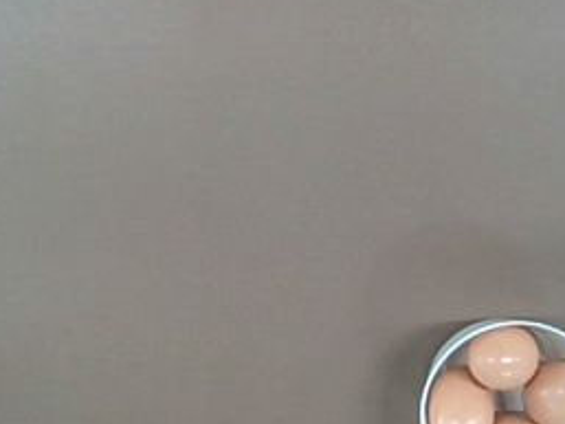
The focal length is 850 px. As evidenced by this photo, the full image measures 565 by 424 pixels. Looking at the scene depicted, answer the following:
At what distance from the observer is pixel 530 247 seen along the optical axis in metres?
0.559

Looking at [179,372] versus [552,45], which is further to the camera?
[179,372]

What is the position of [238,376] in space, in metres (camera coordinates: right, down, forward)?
(-0.030, 0.109, 0.578)

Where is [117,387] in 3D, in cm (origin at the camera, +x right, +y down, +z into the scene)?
(-11.1, 11.7, 58.1)

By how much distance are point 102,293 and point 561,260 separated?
30.3 cm

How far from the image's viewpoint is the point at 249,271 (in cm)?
56.6

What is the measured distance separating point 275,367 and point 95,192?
0.167m

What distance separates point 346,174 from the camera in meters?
0.554

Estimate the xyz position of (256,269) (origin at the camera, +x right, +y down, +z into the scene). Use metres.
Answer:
(-0.018, 0.037, 0.565)

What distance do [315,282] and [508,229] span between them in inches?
5.15

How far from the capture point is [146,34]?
0.541m

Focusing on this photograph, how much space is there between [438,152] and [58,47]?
0.255 m

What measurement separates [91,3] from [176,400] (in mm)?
269

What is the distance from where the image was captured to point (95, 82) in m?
0.547

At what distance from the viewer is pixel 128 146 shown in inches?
21.79

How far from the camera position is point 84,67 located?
1.789 feet

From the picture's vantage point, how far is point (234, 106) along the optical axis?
54.8 cm

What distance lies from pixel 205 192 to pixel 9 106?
0.140 m

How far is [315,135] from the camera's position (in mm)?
550
